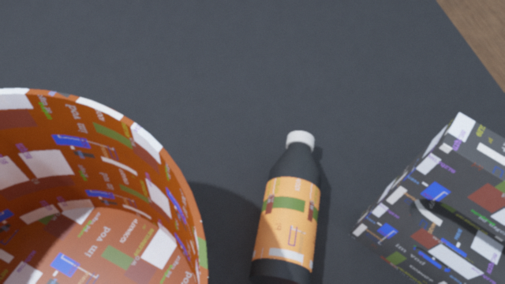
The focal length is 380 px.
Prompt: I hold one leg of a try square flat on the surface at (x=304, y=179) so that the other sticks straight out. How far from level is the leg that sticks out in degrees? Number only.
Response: 78

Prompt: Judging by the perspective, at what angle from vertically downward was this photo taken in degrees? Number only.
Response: 32

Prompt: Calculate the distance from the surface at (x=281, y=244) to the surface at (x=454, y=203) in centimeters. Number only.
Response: 14.2

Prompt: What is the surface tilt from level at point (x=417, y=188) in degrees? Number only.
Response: 90

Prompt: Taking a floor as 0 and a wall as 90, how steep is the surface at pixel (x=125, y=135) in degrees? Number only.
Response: 89

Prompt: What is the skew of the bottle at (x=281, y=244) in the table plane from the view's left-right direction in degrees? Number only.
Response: 79

